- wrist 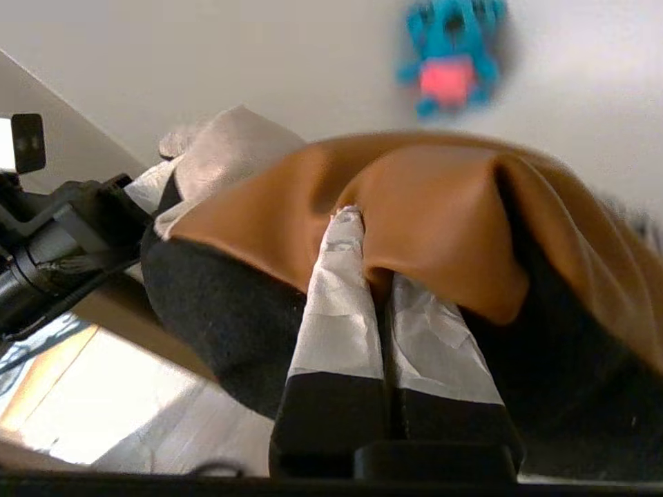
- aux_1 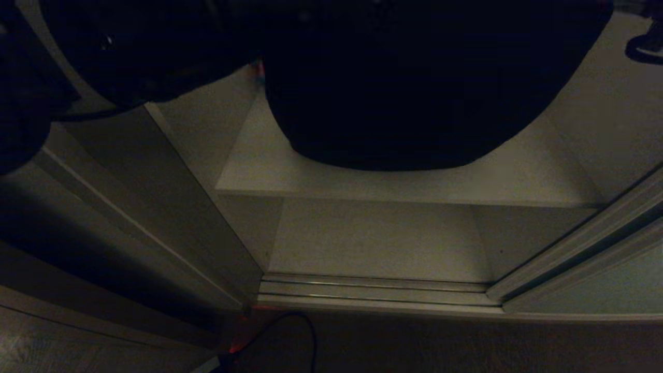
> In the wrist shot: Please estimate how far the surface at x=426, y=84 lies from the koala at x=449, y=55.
0.051 metres
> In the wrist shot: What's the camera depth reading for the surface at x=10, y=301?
0.328 metres
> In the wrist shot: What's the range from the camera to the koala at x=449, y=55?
0.626 metres
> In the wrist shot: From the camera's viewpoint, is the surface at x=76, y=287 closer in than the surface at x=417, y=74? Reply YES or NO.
YES
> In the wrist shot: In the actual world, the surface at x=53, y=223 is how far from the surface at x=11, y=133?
0.065 metres
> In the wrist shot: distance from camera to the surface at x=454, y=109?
0.674 metres
